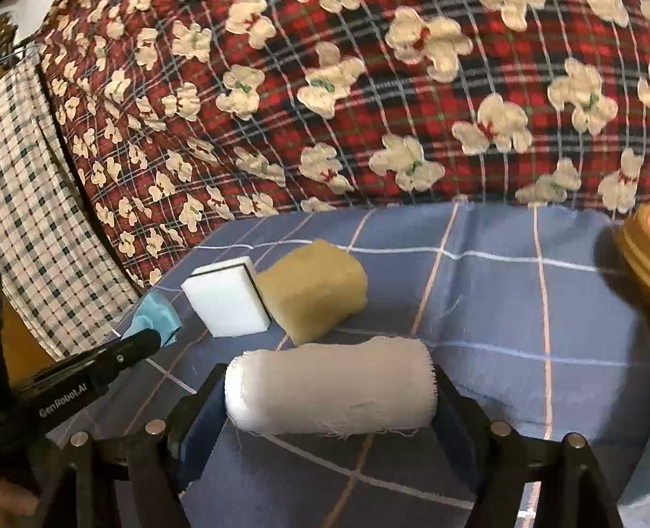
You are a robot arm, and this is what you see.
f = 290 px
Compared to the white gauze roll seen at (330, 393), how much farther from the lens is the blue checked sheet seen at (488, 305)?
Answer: 8cm.
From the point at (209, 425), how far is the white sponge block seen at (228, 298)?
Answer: 14cm.
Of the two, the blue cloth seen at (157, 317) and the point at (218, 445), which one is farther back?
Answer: The blue cloth seen at (157, 317).
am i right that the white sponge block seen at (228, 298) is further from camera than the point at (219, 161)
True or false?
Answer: False.
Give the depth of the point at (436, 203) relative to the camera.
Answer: 30cm.
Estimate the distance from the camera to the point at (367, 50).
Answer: 21cm.
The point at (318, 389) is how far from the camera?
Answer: 9cm.
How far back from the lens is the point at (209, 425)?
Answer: 8cm.
